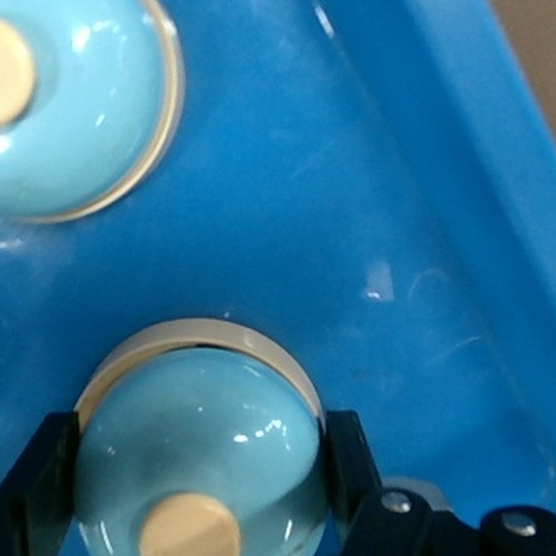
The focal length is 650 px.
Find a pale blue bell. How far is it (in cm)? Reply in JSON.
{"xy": [193, 469], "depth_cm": 12.8}
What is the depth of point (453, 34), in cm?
12.4
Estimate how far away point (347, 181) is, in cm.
15.9
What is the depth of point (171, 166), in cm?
15.9
